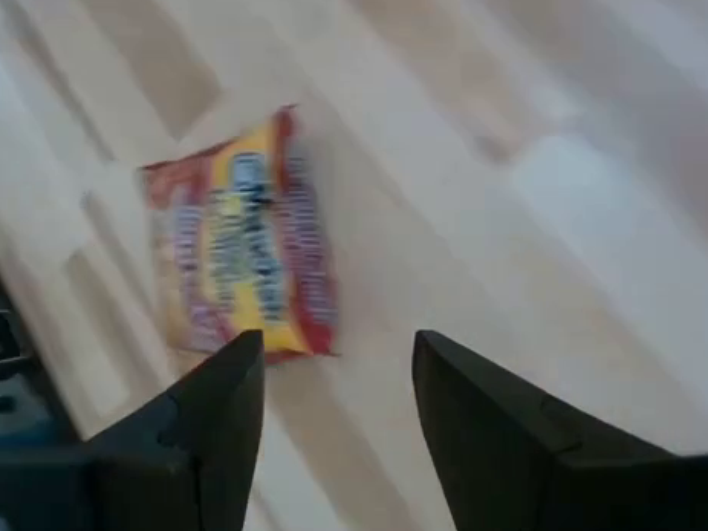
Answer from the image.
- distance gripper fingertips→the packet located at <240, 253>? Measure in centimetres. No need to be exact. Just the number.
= 15
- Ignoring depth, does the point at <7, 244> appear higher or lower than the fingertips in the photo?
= higher
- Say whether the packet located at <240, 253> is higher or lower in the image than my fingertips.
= higher
